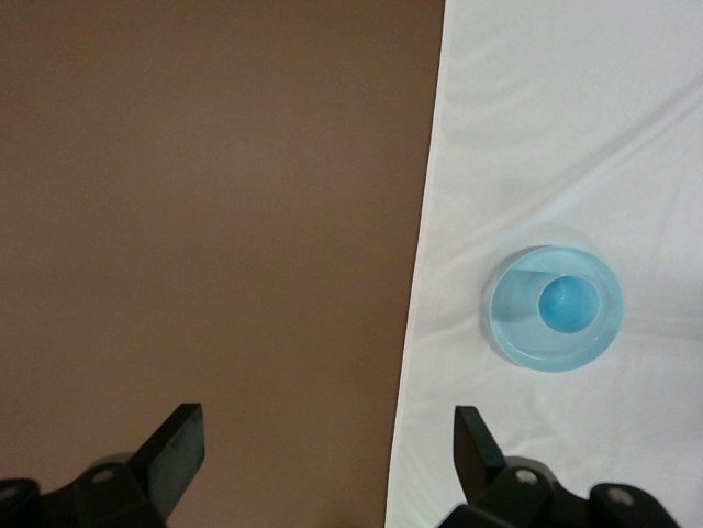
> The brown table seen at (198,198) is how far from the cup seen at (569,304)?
55.8 cm.
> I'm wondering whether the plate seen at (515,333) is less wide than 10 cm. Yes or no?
No.
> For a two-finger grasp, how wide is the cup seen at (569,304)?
18.8 cm.
